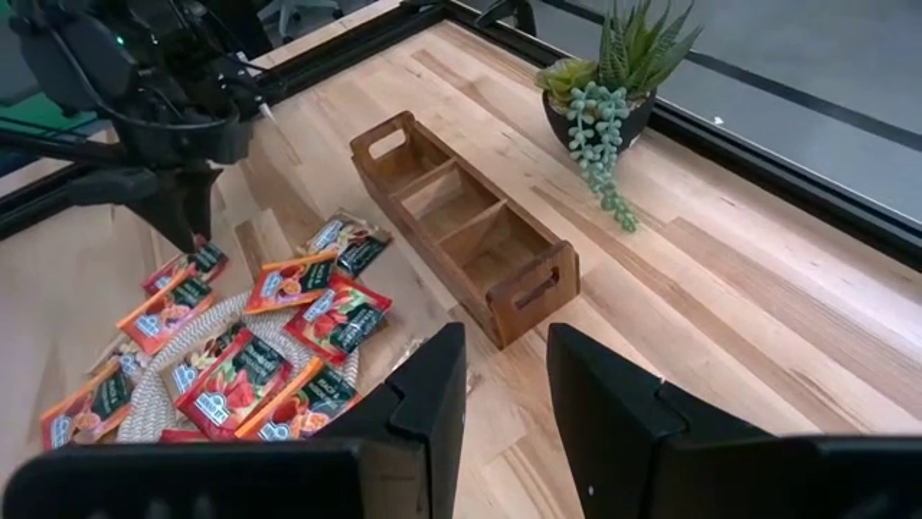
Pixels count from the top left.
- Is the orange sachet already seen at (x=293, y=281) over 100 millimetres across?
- No
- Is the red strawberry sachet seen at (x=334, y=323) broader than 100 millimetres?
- No
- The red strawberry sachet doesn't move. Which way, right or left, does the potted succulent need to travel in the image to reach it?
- Left
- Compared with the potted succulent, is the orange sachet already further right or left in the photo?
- Left
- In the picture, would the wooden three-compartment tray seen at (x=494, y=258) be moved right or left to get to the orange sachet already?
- Left
